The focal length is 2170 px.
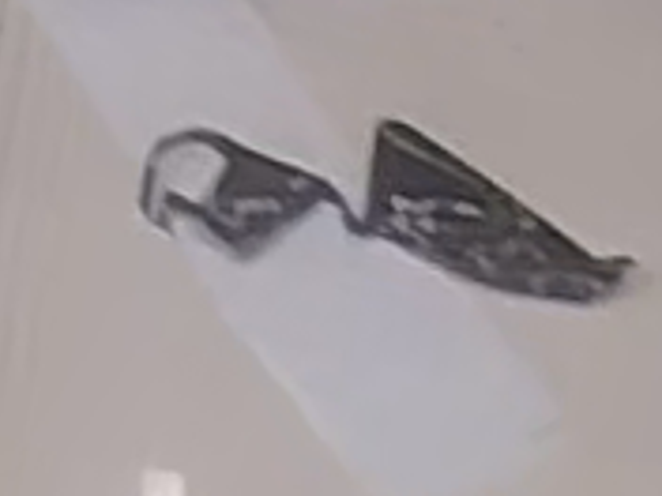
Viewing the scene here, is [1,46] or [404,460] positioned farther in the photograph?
[1,46]

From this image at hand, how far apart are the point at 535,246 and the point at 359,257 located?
0.372 feet

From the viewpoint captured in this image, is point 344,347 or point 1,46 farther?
point 1,46

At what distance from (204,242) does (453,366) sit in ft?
0.610

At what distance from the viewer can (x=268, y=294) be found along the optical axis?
4.571 feet

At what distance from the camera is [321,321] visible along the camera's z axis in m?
1.379

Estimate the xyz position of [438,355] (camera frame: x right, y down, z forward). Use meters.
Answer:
(0.066, 0.066, 1.358)

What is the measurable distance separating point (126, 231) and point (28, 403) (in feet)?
0.448

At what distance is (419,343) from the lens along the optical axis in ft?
4.481

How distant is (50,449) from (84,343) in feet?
0.262

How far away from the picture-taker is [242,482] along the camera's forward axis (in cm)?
131.2

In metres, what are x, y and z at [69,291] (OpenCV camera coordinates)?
(-0.170, 0.028, 1.406)

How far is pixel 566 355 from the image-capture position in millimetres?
1346

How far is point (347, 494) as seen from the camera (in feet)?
4.290

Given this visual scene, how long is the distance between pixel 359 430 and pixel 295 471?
0.048m

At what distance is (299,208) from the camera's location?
1.423 meters

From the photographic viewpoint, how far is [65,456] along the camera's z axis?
4.361ft

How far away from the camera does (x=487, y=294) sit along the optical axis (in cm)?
137.9

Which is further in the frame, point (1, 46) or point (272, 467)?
point (1, 46)

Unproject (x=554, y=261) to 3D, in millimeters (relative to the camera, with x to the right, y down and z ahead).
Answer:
(141, 8, 1381)

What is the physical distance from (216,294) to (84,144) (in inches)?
6.25
